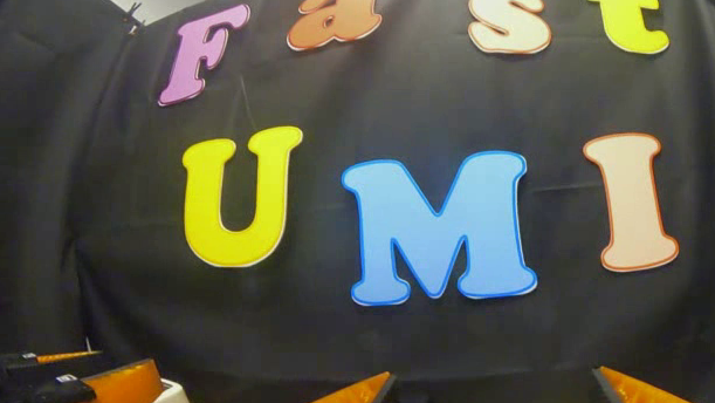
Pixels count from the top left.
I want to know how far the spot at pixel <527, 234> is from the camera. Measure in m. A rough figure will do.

I'd estimate 0.63 metres.

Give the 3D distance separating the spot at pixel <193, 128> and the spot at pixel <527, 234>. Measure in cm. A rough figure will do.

Best guess: 82 centimetres.

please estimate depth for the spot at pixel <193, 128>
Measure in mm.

866 millimetres from the camera.

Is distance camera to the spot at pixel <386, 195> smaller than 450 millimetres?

no

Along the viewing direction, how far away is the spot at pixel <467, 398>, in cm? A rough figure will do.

Maybe 61 centimetres.

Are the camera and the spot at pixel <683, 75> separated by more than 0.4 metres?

yes

